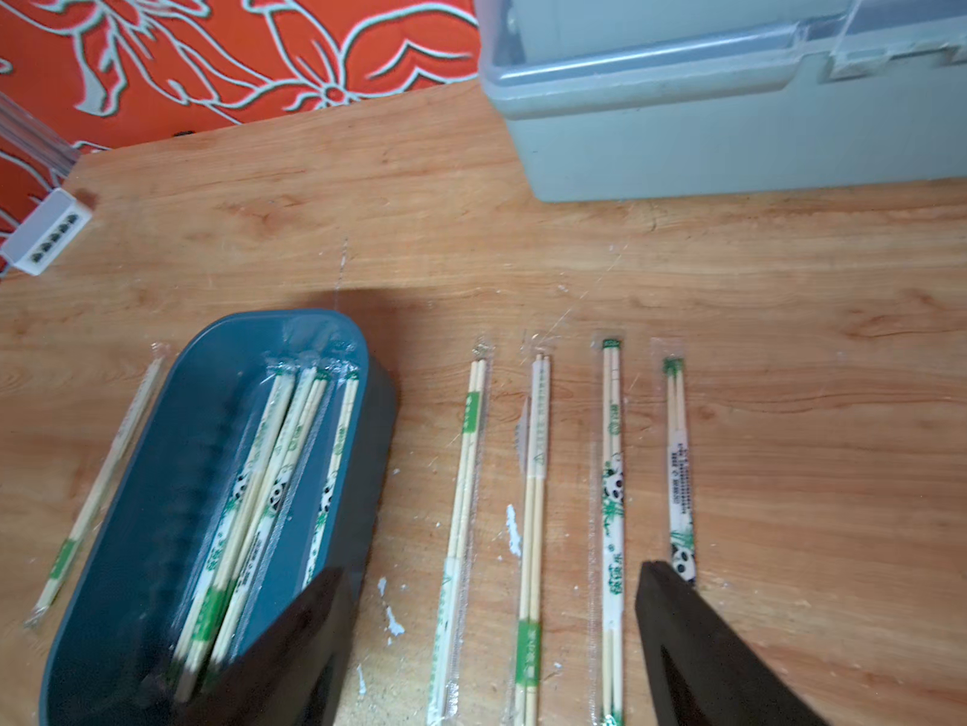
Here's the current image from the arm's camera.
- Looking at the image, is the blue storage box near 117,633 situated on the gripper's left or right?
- left
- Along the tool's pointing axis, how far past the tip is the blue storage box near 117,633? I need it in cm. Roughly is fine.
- 9 cm
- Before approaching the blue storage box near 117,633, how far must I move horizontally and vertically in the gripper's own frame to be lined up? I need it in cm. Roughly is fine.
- left 24 cm; down 17 cm
